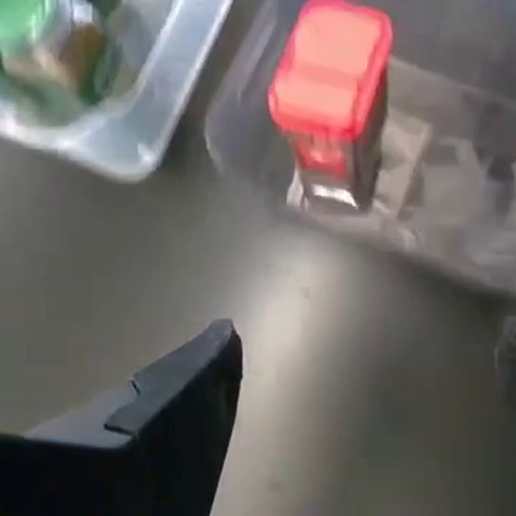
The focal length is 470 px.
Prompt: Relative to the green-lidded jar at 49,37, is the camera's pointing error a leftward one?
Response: no

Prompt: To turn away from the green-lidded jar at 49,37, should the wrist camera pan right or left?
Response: right

